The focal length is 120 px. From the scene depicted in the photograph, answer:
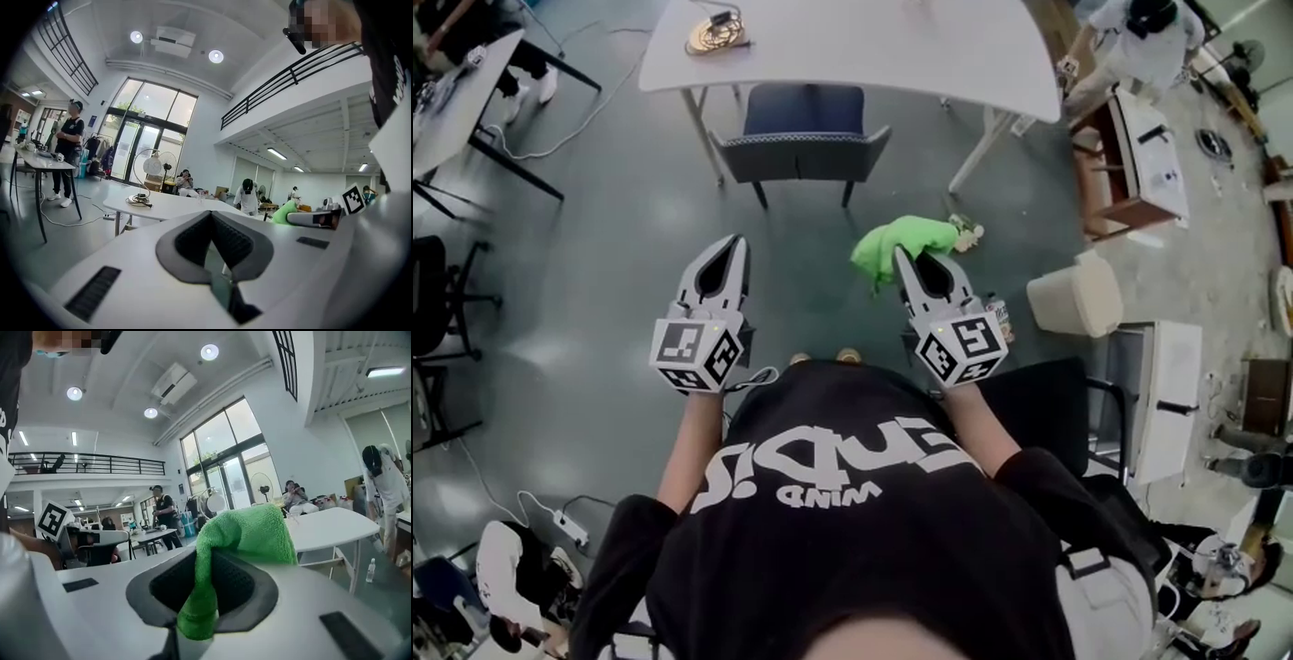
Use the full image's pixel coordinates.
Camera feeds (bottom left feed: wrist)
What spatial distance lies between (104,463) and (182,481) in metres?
3.40

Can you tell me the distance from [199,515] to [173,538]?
7.848 ft

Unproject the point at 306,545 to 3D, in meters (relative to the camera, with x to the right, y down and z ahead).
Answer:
(0.465, 0.235, 0.416)

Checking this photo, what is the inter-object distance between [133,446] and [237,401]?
4.89 m

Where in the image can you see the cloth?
(246, 528)

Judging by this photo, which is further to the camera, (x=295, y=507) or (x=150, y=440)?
(x=150, y=440)

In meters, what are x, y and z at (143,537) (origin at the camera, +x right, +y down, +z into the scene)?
(-0.996, 0.680, 1.697)

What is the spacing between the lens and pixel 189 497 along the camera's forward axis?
16.340 ft

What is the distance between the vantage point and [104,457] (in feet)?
11.90

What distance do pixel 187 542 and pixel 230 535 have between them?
147.24 inches

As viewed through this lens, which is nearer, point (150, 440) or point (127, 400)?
point (127, 400)

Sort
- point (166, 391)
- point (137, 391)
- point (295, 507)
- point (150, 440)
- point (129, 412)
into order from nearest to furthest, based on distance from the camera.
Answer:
point (295, 507), point (166, 391), point (137, 391), point (129, 412), point (150, 440)

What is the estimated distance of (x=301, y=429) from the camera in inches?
91.99

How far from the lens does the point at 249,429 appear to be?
3480 millimetres

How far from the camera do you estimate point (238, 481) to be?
3.94 meters

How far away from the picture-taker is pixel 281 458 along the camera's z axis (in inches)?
111.71

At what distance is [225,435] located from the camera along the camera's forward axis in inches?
159.39

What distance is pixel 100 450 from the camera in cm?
354.1
